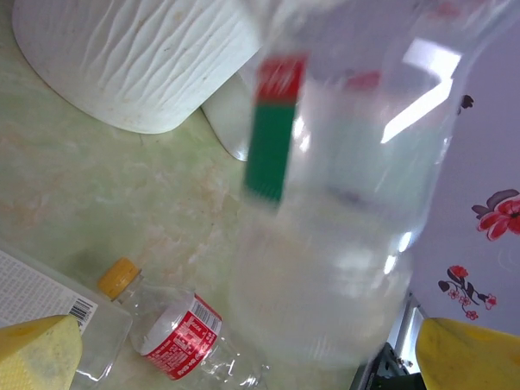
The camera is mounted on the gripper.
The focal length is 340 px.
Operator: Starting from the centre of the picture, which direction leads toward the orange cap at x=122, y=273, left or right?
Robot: left
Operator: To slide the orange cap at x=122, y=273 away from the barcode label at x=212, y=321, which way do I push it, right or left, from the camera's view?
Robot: left
